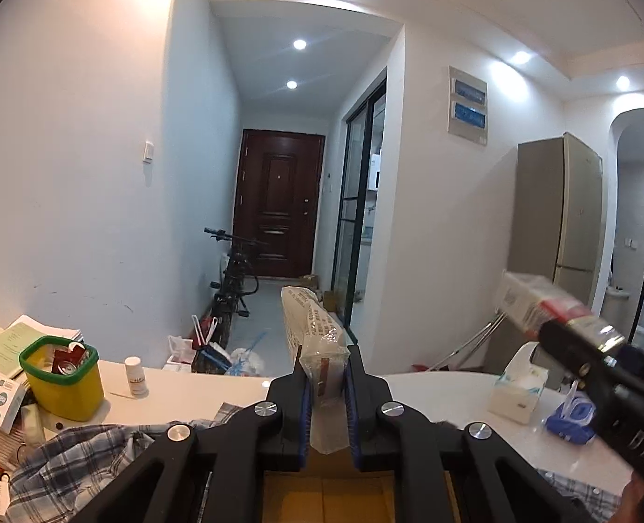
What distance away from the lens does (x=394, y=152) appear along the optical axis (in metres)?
1.549

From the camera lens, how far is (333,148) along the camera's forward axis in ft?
11.574

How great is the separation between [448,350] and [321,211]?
8.927 feet

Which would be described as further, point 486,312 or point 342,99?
point 342,99

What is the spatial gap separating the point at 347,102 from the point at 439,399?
10.297 ft

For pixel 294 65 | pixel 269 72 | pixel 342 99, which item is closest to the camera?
pixel 294 65

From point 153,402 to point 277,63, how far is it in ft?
9.178

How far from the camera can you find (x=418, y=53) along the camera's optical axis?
4.521 ft

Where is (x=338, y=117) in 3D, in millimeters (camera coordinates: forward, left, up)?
(3230, -198, 1789)

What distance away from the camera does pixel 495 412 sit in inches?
15.47

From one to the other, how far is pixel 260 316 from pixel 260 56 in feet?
8.105

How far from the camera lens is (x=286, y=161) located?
12.857 ft

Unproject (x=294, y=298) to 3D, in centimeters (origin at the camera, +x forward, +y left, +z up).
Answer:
(13.7, 1.3, -1.8)

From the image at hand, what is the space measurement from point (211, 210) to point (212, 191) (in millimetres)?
184

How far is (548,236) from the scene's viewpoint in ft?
4.393

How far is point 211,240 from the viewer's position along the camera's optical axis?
2622mm

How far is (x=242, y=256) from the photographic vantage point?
2.392m

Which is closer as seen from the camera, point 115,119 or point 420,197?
point 115,119

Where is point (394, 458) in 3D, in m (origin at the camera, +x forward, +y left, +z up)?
(0.060, -0.019, -0.051)

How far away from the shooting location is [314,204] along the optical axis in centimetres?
409.1

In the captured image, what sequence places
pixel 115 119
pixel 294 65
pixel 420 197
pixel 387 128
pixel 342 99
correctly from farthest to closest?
pixel 342 99, pixel 294 65, pixel 387 128, pixel 420 197, pixel 115 119

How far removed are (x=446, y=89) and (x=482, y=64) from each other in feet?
1.546

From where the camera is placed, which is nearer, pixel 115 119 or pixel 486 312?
pixel 115 119
